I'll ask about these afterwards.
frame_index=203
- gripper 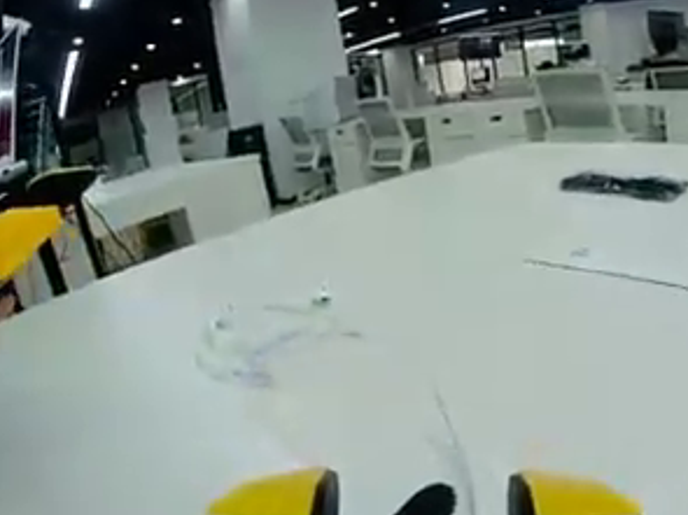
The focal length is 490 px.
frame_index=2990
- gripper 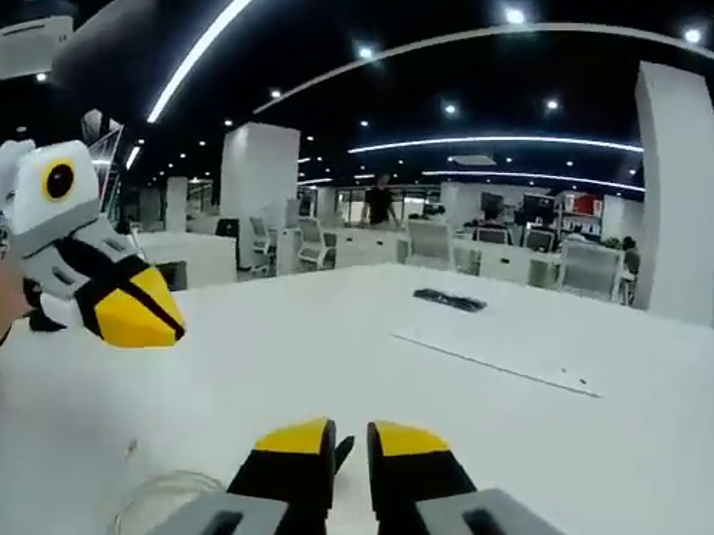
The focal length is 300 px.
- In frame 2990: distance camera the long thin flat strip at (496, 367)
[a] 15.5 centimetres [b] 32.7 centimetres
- [b] 32.7 centimetres
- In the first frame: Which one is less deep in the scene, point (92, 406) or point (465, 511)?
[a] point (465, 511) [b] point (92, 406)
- [a] point (465, 511)
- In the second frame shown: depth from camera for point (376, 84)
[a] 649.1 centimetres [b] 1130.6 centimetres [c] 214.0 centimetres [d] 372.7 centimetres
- [d] 372.7 centimetres
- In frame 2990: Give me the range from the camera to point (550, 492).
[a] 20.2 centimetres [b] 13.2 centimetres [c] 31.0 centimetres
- [b] 13.2 centimetres
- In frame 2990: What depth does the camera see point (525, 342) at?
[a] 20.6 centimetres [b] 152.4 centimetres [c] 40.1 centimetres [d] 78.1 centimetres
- [c] 40.1 centimetres
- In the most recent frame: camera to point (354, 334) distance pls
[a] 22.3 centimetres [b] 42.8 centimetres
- [b] 42.8 centimetres
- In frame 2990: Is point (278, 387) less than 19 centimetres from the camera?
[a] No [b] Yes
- [a] No
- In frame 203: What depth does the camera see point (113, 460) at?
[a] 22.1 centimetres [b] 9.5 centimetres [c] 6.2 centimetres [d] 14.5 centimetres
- [a] 22.1 centimetres
